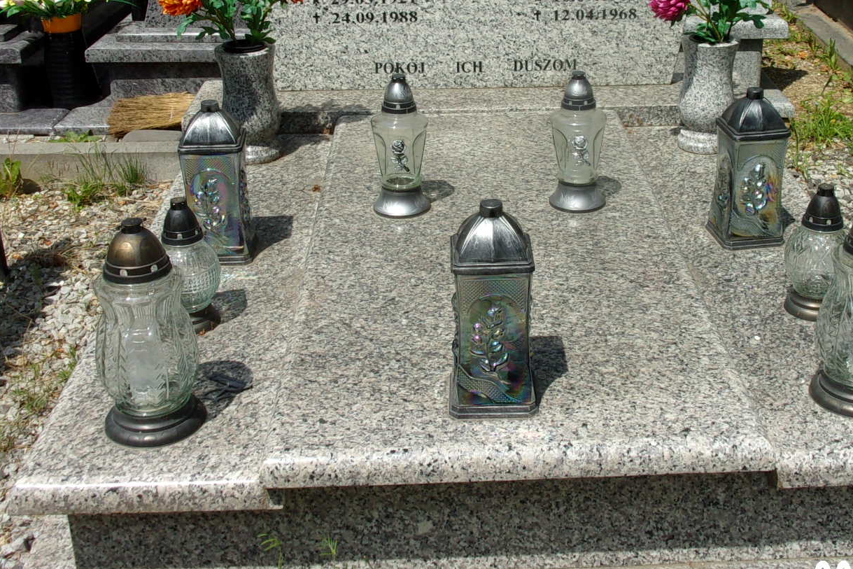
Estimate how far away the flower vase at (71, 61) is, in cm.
403.1
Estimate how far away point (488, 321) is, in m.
1.835
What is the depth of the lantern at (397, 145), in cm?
279.5
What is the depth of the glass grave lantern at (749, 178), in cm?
263.5
